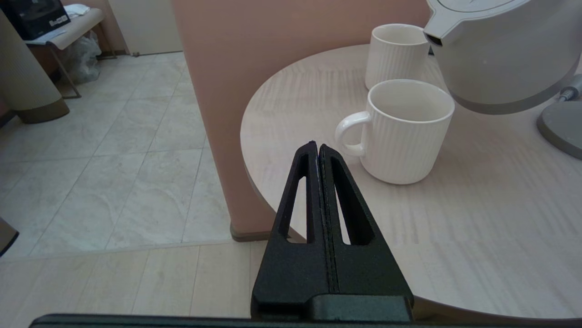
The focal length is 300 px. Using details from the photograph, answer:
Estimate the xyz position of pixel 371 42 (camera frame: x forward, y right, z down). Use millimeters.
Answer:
(457, 130, -194)

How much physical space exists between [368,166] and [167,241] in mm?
945

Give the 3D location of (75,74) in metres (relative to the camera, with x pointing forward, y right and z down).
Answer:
(1.776, -1.286, -0.558)

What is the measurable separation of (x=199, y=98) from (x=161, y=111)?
106.6 centimetres

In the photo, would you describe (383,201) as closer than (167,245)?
Yes

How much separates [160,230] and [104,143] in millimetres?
636

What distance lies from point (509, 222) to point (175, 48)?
2492 millimetres

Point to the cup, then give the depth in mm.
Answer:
(394, 55), 434 mm

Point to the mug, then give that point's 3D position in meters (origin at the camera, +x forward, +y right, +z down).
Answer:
[404, 132], at (0.293, 0.116, -0.034)

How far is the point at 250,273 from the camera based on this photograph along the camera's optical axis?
100.1 cm

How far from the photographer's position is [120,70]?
202.0 centimetres

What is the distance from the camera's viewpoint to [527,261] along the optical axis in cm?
26.9

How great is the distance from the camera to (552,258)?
27.0cm

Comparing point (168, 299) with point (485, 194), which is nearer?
point (485, 194)

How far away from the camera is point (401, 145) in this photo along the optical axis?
0.303m

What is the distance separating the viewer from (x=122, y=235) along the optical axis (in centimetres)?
110.0

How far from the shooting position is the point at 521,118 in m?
0.433

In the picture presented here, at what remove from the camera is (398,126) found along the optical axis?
290 mm

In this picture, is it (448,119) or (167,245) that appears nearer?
(448,119)
